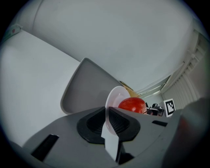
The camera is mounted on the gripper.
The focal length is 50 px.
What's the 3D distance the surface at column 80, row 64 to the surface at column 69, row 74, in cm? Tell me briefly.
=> Around 6.3cm, point to point.
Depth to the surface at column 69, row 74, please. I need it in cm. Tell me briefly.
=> 15.9cm.
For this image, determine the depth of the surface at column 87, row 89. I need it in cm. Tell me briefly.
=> 17.6cm, roughly.
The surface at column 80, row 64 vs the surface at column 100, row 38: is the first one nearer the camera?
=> yes
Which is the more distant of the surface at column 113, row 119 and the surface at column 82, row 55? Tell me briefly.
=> The surface at column 82, row 55.
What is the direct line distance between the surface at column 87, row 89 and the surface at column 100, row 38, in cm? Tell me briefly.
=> roughly 32.0cm
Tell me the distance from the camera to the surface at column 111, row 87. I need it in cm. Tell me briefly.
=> 29.7cm.
